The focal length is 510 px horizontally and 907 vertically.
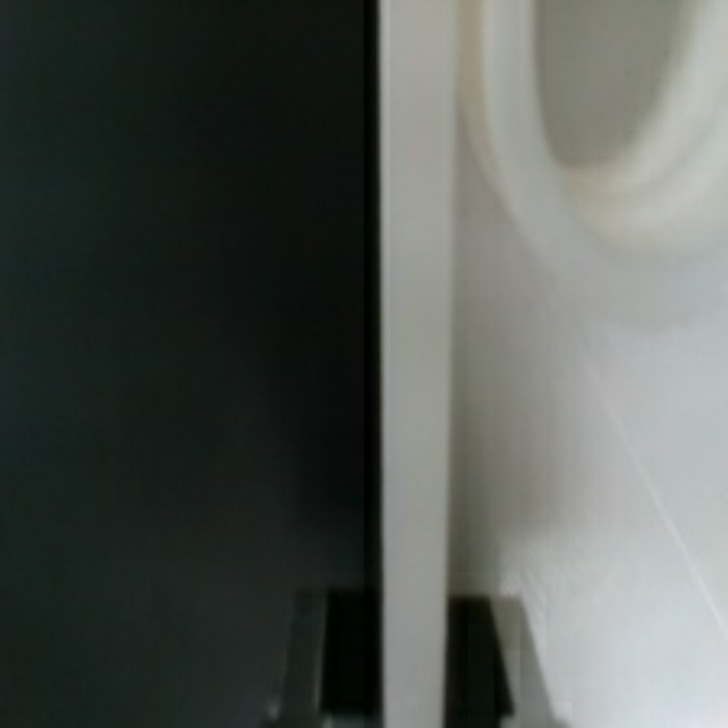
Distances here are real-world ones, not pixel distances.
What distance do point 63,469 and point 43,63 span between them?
3.9 centimetres

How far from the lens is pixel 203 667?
98 millimetres

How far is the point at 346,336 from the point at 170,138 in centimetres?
3.2

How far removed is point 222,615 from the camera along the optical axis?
95 millimetres

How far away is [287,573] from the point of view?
3.68 inches

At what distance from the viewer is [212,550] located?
9.3 cm

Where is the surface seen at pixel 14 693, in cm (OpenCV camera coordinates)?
(-6.9, 3.7, 9.9)

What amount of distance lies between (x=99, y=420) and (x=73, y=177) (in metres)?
0.023

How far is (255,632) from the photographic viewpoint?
9.6cm

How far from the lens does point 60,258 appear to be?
0.084m

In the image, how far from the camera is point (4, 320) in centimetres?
8.6

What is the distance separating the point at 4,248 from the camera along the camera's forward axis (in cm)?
8.4

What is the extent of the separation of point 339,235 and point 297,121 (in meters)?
0.012

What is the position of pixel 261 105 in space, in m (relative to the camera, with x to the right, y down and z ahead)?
(-0.017, -0.022, 0.079)

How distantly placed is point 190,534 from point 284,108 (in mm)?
46

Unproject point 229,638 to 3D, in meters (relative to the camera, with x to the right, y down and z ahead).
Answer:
(-0.026, 0.030, 0.096)

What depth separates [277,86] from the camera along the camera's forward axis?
0.078 metres

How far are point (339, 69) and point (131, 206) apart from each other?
0.035 m
